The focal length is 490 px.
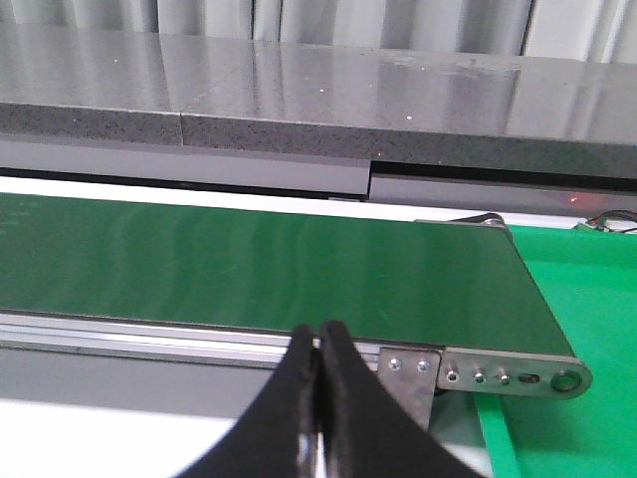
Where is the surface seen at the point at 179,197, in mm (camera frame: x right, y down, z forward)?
(-160, -35, 580)

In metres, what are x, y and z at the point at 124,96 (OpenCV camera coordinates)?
(-0.237, -0.163, 0.614)

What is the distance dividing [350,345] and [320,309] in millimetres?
201

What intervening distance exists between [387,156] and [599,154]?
0.23 m

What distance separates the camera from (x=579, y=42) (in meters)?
1.07

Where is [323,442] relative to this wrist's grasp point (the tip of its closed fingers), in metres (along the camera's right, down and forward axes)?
(-0.001, 0.010, -0.020)

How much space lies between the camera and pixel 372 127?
0.56 metres

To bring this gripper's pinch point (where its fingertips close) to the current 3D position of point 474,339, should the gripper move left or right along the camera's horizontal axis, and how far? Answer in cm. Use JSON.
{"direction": "right", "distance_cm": 8.7}

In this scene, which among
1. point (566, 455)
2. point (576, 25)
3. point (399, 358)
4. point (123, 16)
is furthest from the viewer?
point (123, 16)

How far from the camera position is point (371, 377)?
8.7 centimetres

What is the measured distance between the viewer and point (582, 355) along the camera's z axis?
377 millimetres

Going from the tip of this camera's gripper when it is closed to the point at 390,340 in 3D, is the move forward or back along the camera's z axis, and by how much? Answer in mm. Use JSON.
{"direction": "forward", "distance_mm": 161}

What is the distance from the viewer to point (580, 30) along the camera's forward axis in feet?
3.48

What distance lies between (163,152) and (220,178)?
73 mm

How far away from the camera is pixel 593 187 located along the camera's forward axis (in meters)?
0.59

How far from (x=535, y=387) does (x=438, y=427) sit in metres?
0.07

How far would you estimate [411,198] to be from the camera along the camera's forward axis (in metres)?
0.61

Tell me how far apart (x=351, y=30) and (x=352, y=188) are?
2.115 feet

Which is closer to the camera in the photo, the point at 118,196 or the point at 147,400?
the point at 147,400

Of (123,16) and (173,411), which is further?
(123,16)

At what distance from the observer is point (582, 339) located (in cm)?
39.3

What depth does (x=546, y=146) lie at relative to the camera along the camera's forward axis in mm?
546

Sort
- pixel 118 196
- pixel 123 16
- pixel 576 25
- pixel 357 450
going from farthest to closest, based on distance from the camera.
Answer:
1. pixel 123 16
2. pixel 576 25
3. pixel 118 196
4. pixel 357 450

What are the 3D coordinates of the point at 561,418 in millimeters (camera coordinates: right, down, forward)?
(160, 124, 322)

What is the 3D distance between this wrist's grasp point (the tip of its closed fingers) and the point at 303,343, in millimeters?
19

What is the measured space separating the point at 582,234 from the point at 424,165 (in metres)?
0.19
